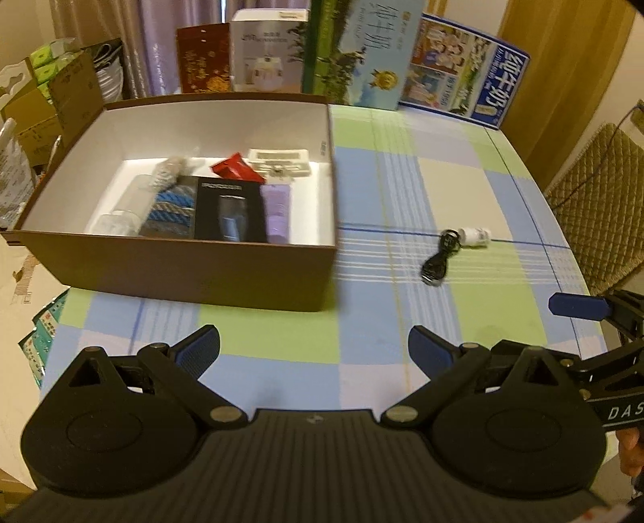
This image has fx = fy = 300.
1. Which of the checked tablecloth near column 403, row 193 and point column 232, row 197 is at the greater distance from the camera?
The checked tablecloth near column 403, row 193.
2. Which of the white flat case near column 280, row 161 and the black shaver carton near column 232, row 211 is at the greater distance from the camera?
The white flat case.
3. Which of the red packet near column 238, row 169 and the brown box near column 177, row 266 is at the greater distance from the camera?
The red packet.
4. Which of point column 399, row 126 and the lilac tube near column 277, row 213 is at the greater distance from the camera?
Point column 399, row 126.
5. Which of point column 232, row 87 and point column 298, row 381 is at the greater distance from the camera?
Point column 232, row 87.
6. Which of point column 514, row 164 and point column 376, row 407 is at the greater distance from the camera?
Point column 514, row 164.
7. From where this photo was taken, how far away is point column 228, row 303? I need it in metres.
0.304 metres.
